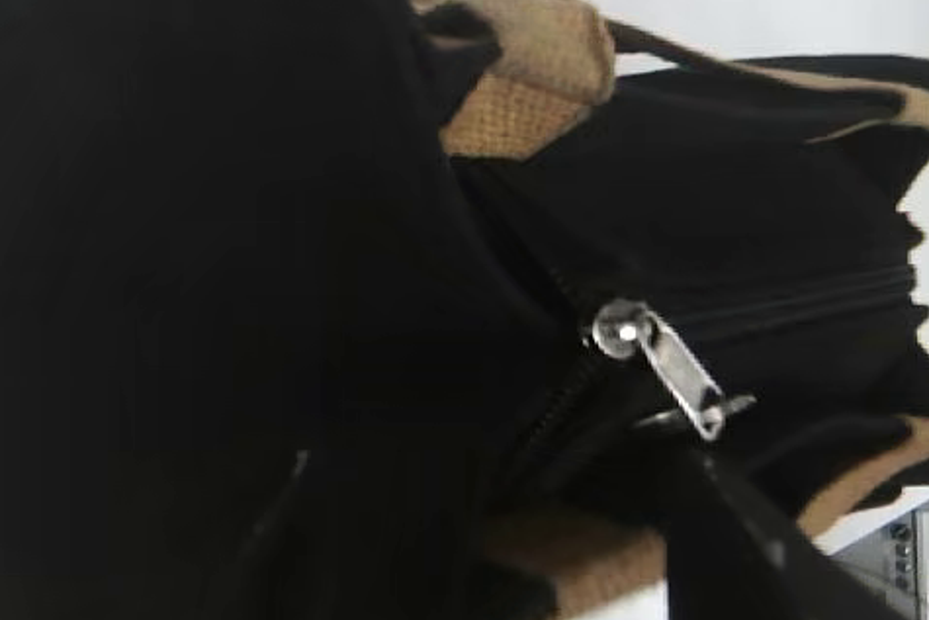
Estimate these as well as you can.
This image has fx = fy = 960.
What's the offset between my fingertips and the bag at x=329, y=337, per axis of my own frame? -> Head 2.7 cm to the left, 1.2 cm up and 3.5 cm forward.
